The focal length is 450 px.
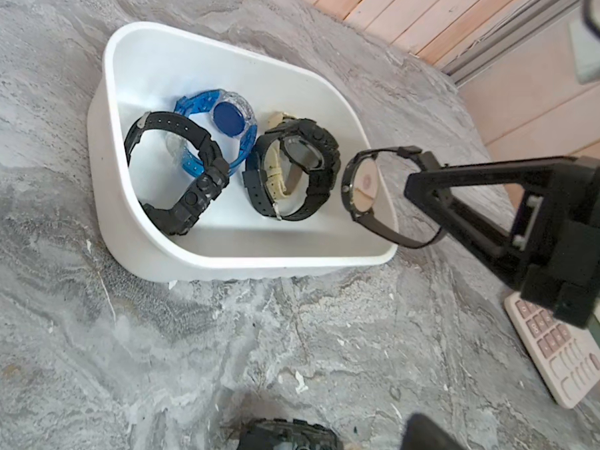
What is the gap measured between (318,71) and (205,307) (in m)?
0.333

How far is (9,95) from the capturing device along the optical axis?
9.80 inches

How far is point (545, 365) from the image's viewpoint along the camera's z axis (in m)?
0.583

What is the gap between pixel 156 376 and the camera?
0.853ft

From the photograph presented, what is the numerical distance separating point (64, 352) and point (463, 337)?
40.4cm

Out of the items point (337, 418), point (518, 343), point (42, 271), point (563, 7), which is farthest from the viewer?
point (563, 7)

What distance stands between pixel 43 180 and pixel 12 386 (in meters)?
0.112

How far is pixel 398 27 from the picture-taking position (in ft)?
2.412

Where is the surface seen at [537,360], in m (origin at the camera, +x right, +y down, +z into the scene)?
(0.242, 0.133, 0.583)

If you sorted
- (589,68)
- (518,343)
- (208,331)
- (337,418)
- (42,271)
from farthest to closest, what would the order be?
(518,343) → (337,418) → (208,331) → (589,68) → (42,271)

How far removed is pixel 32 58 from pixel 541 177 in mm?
313

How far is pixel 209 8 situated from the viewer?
0.438 meters

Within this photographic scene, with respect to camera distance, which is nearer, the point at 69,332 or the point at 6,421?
the point at 6,421

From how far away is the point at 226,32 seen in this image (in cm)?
44.2

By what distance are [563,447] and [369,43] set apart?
487mm

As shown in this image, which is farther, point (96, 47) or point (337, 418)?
point (337, 418)

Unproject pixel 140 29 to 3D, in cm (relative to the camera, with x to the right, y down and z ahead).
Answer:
(-10.2, -11.8, 26.5)

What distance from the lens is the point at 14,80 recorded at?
255 millimetres

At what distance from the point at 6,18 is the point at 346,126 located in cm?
28.2

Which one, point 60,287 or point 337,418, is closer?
point 60,287

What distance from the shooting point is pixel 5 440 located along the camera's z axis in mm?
192

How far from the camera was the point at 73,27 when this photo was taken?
12.03 inches

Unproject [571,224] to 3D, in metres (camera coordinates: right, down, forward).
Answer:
(0.119, -0.002, 0.249)
